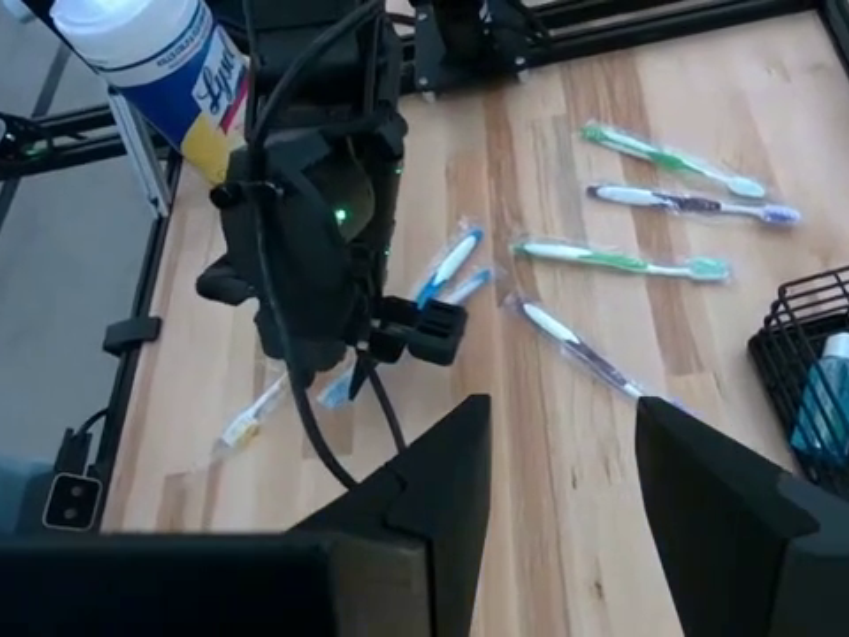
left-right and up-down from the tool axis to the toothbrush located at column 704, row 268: 15.5 centimeters to the right, 7.4 centimeters down
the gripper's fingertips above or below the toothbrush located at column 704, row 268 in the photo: below
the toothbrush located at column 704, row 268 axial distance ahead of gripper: 37.7 centimeters
